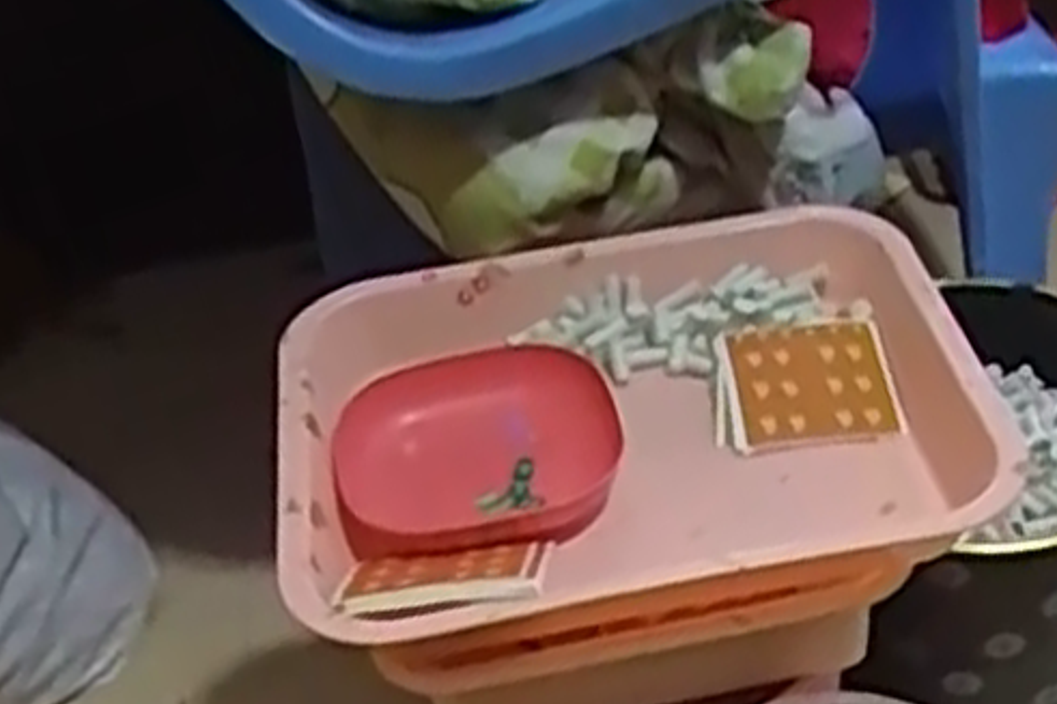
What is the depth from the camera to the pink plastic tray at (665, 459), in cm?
77.0
